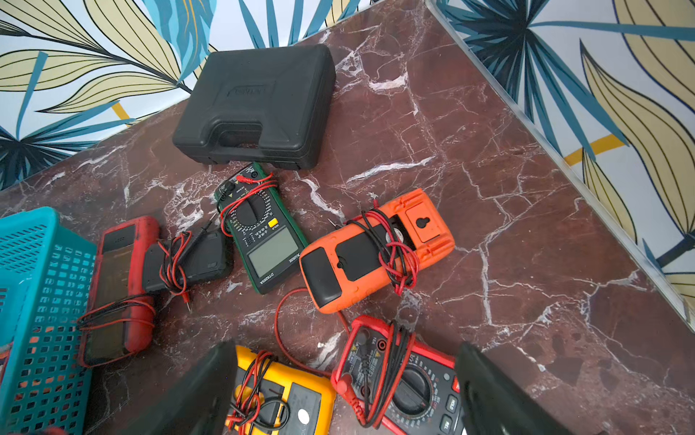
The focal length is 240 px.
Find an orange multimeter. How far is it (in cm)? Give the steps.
Location: (344, 272)
Edges: (306, 285), (441, 217)
Size in pixels = sqrt((441 - 306)^2 + (285 - 217)^2) = 151 px
Actual size: about 17.1 cm
Depth = focal length * actual size / size in pixels = 240 * 17.1 / 151 = 27.2 cm
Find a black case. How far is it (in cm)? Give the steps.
Location: (261, 94)
Edges: (250, 160), (258, 49)
Size in pixels = sqrt((258 - 250)^2 + (160 - 49)^2) = 111 px
Actual size: about 18.4 cm
Depth = focal length * actual size / size in pixels = 240 * 18.4 / 111 = 39.8 cm
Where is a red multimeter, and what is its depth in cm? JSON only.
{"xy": [423, 411], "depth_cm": 21.3}
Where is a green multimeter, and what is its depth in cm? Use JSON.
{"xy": [261, 225], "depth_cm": 33.6}
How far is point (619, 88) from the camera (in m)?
0.259
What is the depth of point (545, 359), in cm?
25.0
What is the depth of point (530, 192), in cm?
30.6
